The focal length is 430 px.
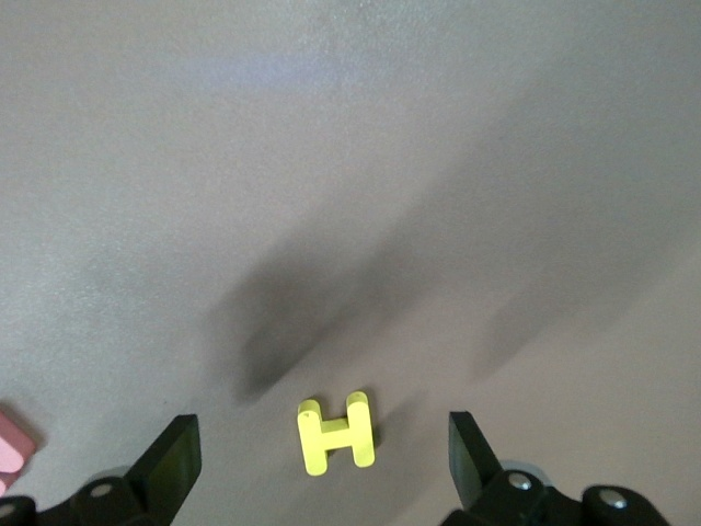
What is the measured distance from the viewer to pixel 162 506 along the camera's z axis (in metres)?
0.12

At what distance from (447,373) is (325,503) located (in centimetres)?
8.3

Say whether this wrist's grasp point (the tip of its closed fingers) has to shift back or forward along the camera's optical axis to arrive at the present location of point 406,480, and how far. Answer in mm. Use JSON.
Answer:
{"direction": "forward", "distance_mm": 31}

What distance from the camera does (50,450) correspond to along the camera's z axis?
0.567ft

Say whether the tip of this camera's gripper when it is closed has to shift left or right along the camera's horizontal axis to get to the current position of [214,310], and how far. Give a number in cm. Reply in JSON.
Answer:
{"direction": "left", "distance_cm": 4.3}

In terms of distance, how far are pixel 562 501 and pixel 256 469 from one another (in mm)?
129

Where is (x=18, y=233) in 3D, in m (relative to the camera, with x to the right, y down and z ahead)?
(-0.119, -0.011, 0.150)

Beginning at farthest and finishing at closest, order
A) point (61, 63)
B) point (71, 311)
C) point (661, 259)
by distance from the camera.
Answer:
point (661, 259), point (71, 311), point (61, 63)

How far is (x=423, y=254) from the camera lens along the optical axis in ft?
0.55

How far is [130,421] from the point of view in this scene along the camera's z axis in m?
0.17

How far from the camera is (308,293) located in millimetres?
167

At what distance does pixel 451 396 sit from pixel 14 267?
0.18m

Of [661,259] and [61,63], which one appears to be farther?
[661,259]

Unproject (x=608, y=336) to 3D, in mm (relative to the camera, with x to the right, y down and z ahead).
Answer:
(113, 32, 186)

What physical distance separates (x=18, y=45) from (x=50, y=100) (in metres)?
0.02

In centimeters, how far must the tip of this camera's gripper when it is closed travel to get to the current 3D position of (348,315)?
4.1

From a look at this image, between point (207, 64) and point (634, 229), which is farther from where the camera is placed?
point (634, 229)

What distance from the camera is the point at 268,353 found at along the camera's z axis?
0.17 m

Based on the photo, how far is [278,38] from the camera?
0.465 ft

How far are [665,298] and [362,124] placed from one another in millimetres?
152

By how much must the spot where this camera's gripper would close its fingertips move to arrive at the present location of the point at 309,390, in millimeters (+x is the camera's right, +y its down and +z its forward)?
(-7, -7, 14)

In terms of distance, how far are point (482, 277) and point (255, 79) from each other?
114 mm

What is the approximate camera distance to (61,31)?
0.14 metres

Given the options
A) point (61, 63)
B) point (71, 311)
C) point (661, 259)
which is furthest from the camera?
point (661, 259)

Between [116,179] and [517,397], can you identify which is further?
[517,397]

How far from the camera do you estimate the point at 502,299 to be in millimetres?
176

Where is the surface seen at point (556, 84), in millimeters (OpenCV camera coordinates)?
(76, -67, 156)
